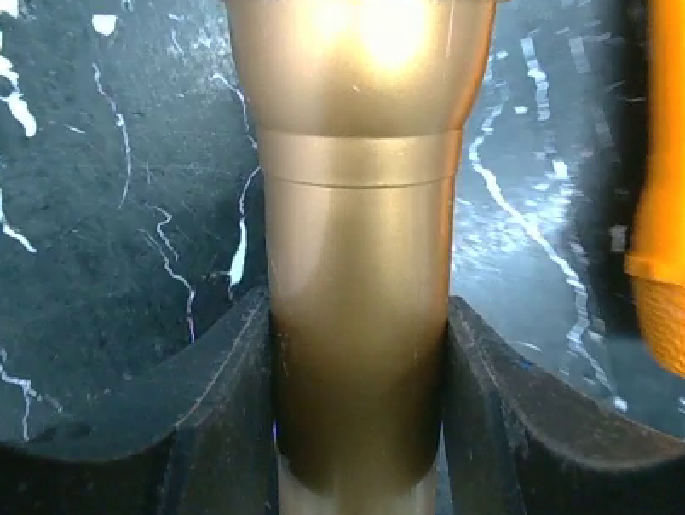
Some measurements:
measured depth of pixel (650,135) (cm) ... 18.7
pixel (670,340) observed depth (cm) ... 18.0
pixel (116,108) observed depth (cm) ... 18.3
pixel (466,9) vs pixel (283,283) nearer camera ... pixel (466,9)
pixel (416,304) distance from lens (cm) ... 11.8
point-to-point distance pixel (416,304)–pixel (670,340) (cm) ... 9.9
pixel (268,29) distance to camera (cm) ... 10.1
